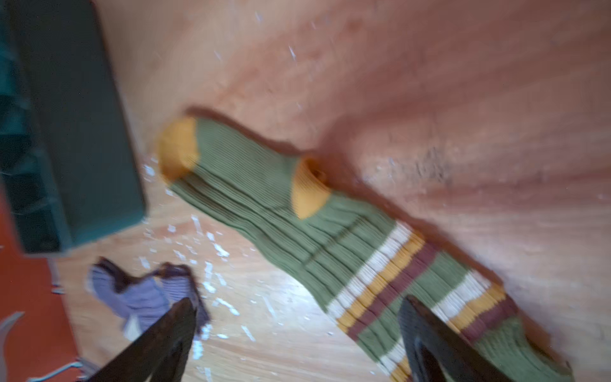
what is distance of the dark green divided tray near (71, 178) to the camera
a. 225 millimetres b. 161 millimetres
a.
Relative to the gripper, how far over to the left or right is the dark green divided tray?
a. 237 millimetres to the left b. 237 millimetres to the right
a.
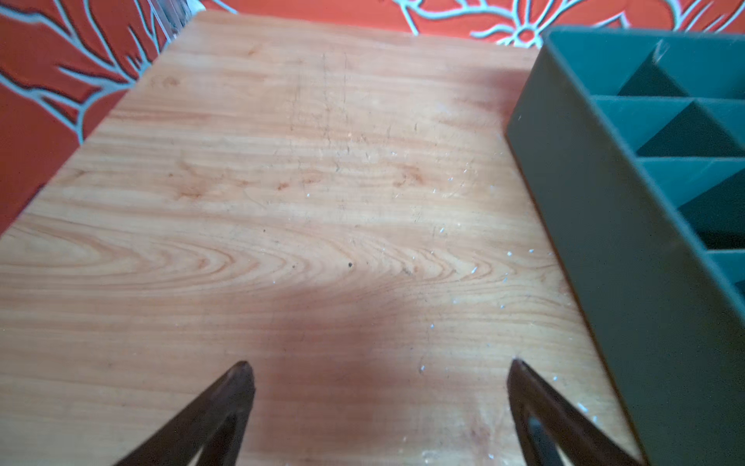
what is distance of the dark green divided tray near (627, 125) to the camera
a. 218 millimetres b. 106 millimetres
a.
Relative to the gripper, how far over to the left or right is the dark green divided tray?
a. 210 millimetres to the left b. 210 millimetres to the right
b.
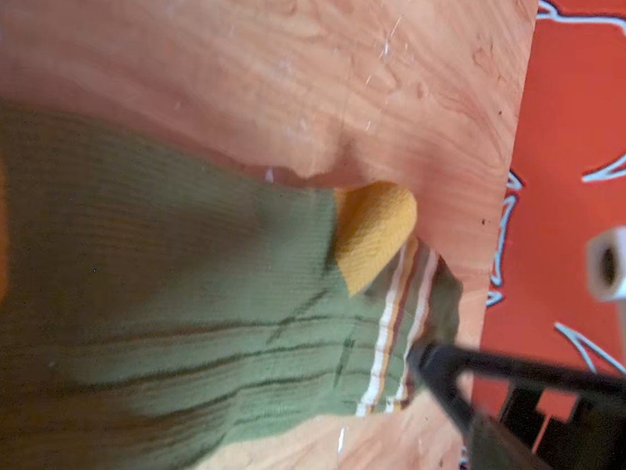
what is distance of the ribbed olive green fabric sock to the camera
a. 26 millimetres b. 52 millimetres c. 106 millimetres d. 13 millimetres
c.
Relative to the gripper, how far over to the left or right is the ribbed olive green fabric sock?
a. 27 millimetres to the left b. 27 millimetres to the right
a.
